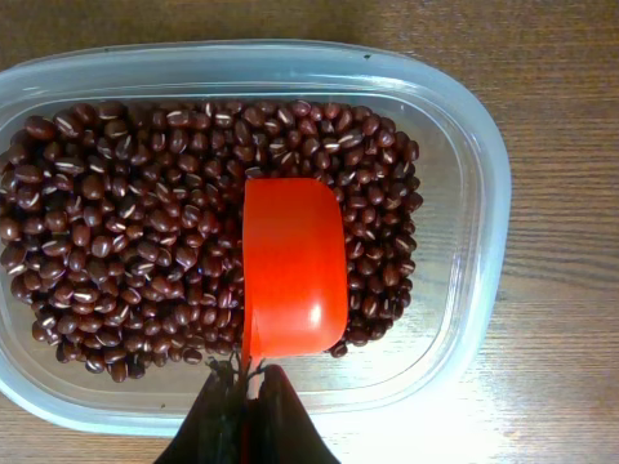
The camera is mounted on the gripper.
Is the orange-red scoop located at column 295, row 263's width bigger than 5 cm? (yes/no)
no
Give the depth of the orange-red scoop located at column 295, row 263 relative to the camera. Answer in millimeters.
The camera is 113 mm from the orange-red scoop located at column 295, row 263.
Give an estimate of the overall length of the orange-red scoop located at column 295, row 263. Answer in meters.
It measures roughly 0.051 m.
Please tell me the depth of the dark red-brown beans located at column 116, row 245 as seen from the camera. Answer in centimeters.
Looks like 13.3 cm.
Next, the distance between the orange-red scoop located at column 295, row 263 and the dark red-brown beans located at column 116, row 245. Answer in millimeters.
Roughly 58 mm in a straight line.
